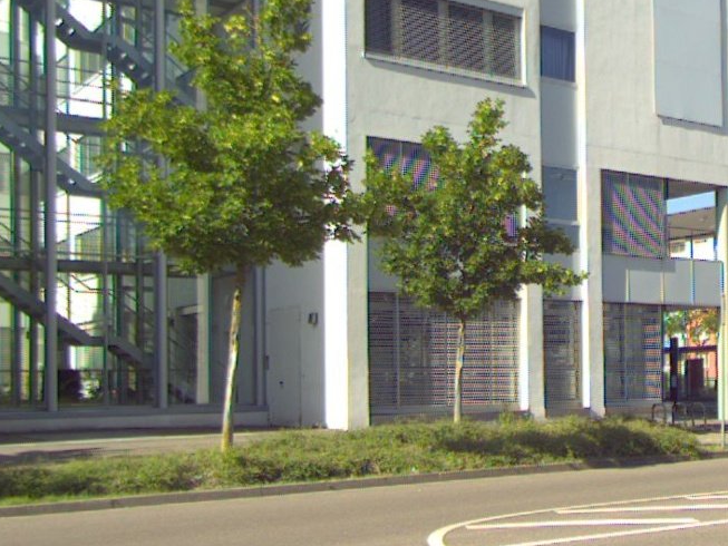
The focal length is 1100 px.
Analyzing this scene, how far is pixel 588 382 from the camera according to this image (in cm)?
2892

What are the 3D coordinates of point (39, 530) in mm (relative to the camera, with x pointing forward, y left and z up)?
(10730, 2998, -2336)

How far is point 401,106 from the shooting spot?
2663 cm

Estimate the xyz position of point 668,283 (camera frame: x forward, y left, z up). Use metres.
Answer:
(30.79, -8.77, -0.26)

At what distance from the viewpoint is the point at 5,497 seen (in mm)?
13162

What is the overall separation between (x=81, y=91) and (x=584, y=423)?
14836 millimetres

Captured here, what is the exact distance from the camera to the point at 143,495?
553 inches

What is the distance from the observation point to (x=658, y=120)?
30.9 metres

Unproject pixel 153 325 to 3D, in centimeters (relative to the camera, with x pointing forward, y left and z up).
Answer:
(2788, 504, -127)

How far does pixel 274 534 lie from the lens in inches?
388

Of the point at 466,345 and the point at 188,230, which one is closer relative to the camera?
the point at 188,230

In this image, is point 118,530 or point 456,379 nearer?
point 118,530

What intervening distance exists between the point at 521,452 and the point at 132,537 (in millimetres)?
9043

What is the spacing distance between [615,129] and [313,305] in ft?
32.4

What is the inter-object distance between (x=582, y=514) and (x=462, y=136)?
13697 mm

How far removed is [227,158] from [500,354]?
46.6 ft

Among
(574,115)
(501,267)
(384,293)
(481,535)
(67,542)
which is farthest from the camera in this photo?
(574,115)

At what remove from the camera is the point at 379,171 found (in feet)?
73.2

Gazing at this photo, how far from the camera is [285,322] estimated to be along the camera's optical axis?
27.9 m

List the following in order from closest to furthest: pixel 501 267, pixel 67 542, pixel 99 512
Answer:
pixel 67 542, pixel 99 512, pixel 501 267

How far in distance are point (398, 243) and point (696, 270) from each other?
12.2 meters

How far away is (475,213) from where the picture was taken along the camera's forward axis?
22.6m

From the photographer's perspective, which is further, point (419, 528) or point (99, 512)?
point (99, 512)
